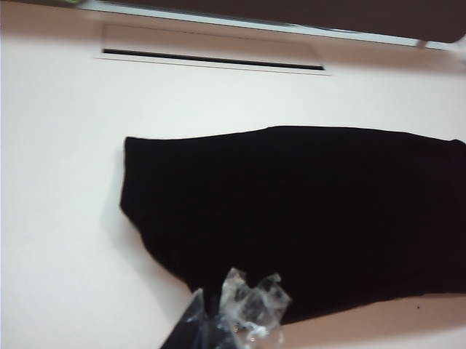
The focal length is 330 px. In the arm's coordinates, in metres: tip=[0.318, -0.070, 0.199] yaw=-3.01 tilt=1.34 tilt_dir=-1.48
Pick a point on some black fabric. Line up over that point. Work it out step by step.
Black fabric: pixel (353, 212)
Where the gripper would land: below the picture
Error right in the picture ~ 0.155 m
Error up in the picture ~ 0.185 m
Picture right, in the arm's axes = (cos(yaw), sin(yaw)) = (cos(-3.01), sin(-3.01)) = (-0.991, -0.131)
Picture up, in the arm's axes = (-sin(yaw), cos(yaw)) = (0.131, -0.991)
Move = error right * picture right + error up * picture up = 0.155 * (-0.991, -0.131) + 0.185 * (0.131, -0.991) = (-0.129, -0.204) m
Target = tip + move = (0.318, -0.070) + (-0.129, -0.204) = (0.189, -0.274) m
Length of the move = sqrt((-0.129)**2 + (-0.204)**2) = 0.241 m
Lined up before the move (within 0.02 m)? 0.241 >= 0.02, so no
